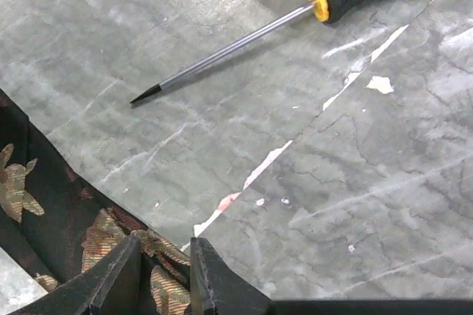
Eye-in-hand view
the thin metal shaft near (x=297, y=12) from gripper fingertips:
9.7 centimeters
